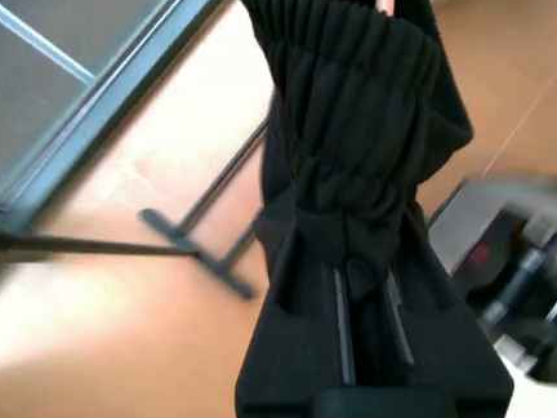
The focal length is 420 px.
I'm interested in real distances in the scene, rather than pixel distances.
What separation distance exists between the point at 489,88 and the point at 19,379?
62.51 inches

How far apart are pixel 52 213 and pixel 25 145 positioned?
201 millimetres

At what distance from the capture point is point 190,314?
3.905ft

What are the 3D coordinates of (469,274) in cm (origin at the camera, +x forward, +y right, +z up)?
(94.5, 45.1, -15.3)

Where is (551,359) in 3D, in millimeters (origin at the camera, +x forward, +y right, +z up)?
(868, 603, -333)

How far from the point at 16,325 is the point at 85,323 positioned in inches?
7.71

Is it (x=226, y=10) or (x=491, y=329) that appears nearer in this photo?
(x=491, y=329)

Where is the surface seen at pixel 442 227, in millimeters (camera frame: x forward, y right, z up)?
(965, 393, -44)

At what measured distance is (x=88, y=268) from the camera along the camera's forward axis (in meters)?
1.229

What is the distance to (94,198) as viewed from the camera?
4.090ft

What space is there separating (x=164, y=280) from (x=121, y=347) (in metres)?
0.216

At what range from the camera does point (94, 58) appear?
4.036 ft

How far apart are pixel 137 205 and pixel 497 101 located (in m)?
1.106

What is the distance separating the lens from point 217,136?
124.7 cm

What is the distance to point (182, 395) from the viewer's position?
1.183 metres

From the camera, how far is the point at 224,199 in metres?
1.222

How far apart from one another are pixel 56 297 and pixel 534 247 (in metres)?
1.276

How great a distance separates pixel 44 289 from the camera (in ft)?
4.054

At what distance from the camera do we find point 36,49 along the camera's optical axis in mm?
1081
